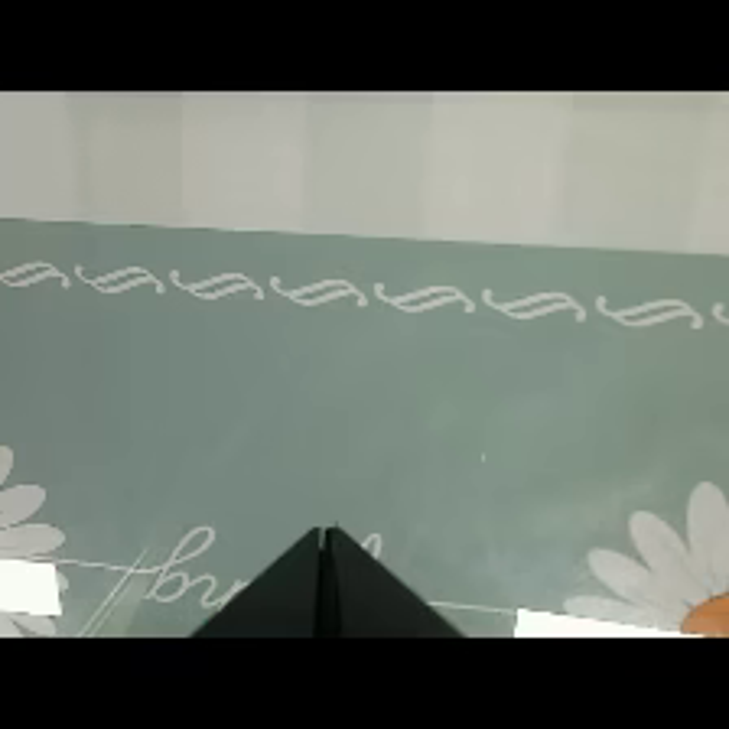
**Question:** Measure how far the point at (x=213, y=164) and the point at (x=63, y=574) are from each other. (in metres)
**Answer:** 0.177 metres

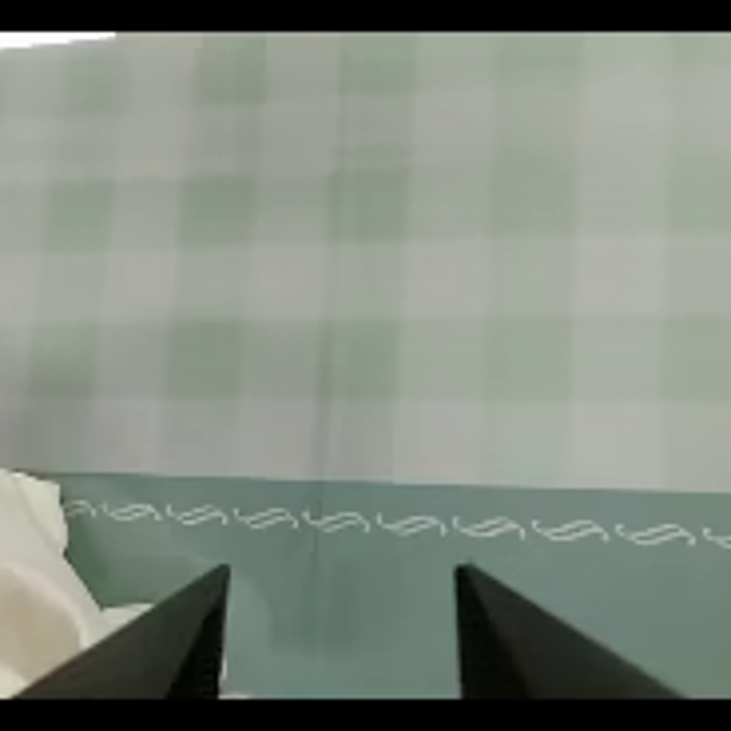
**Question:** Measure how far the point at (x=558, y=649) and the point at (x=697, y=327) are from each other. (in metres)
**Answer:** 0.285 metres

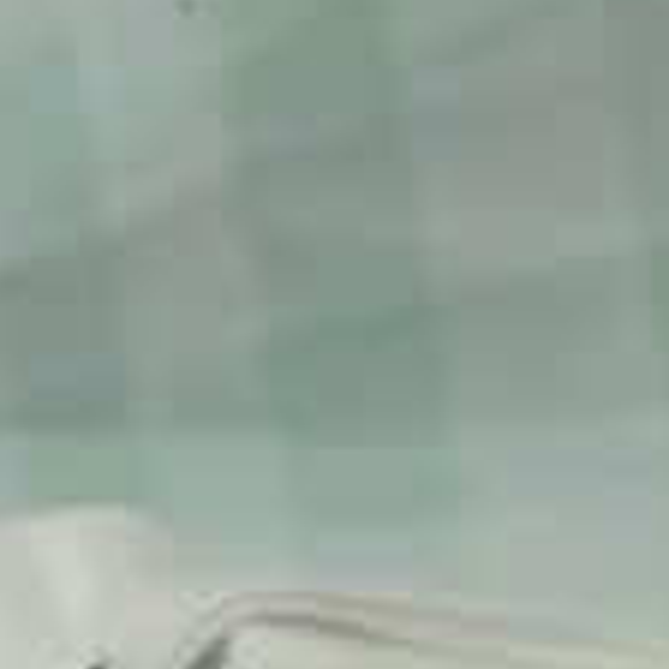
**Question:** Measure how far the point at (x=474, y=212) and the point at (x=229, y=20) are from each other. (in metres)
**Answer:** 0.066 metres

